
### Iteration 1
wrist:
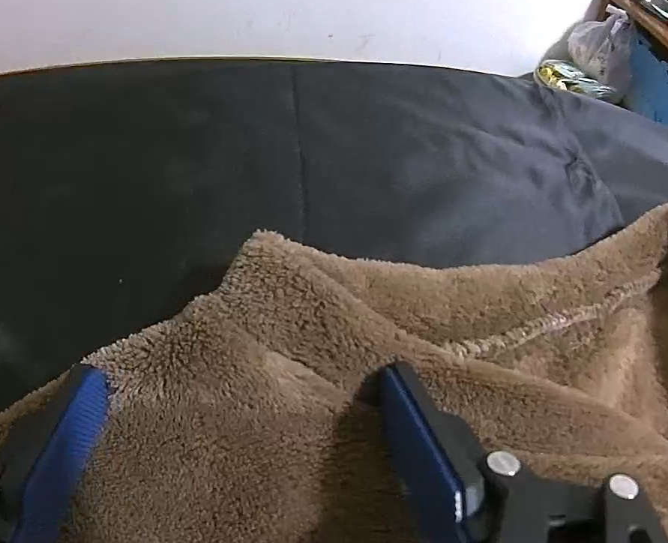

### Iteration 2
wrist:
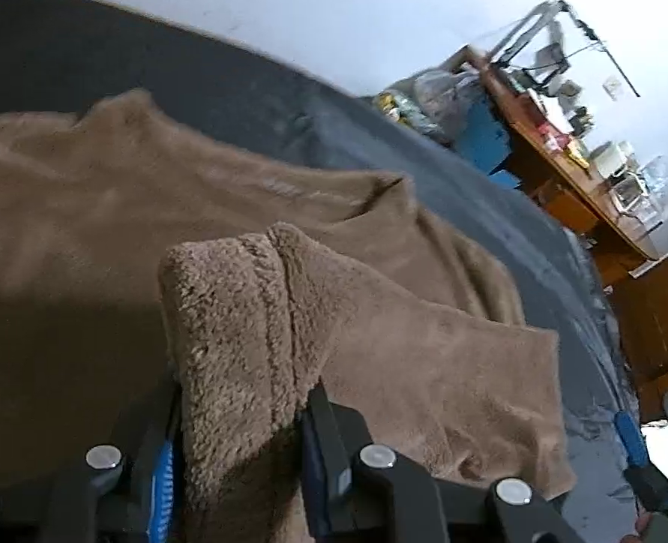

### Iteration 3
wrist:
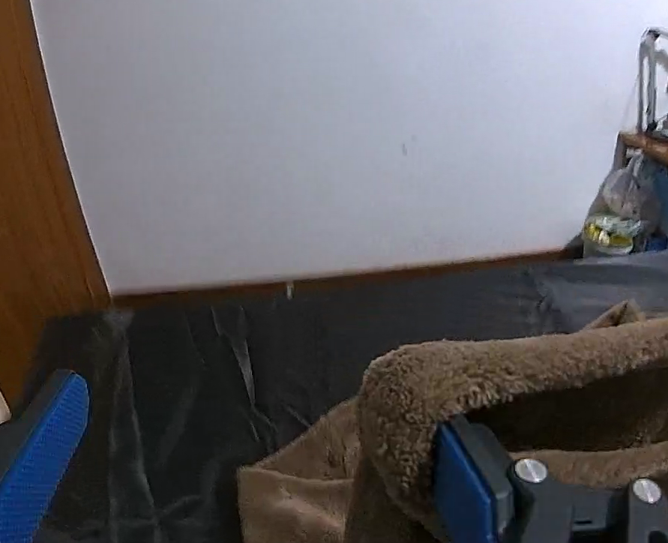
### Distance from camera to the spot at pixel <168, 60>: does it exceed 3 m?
No.

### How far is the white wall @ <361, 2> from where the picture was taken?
About 1.248 m.

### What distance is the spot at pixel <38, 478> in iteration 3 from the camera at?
Approximately 0.073 m.

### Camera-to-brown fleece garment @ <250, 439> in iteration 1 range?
I'd say 0.104 m.

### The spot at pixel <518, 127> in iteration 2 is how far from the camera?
Looks like 1.410 m.

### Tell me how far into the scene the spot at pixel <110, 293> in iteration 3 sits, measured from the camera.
Somewhere near 1.802 m.

